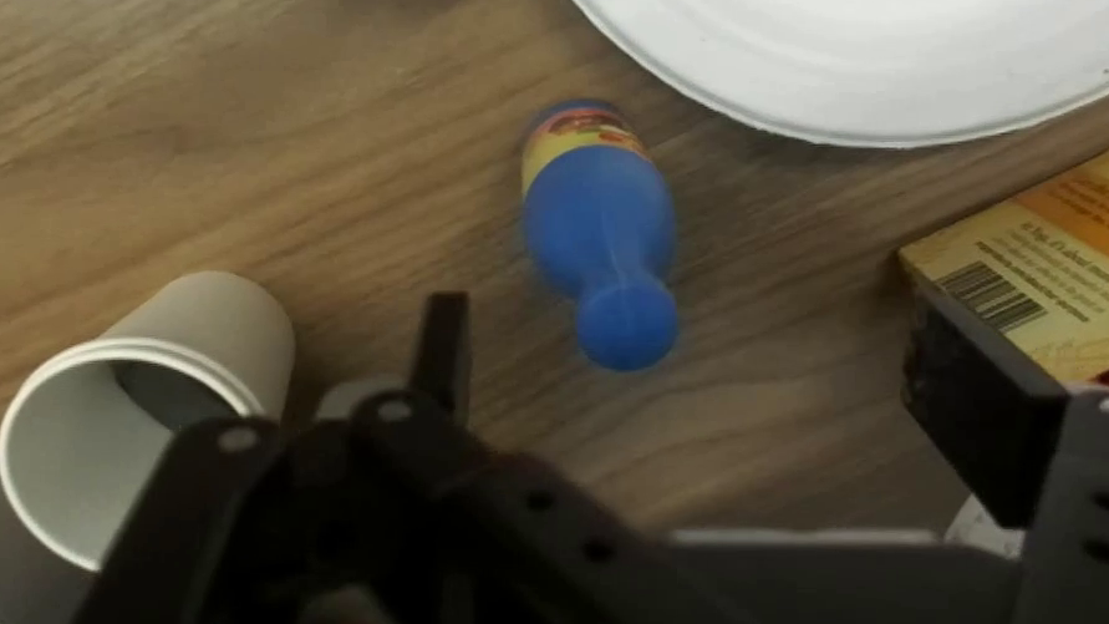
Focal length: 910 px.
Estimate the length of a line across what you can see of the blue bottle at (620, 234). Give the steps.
Real size ≈ 3.1 cm
Opposite edges: (525, 238), (675, 232)
Size in pixels = √((675 − 525)² + (238 − 232)²) = 150 px
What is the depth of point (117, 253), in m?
0.262
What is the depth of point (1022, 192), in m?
0.255
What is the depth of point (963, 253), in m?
0.244
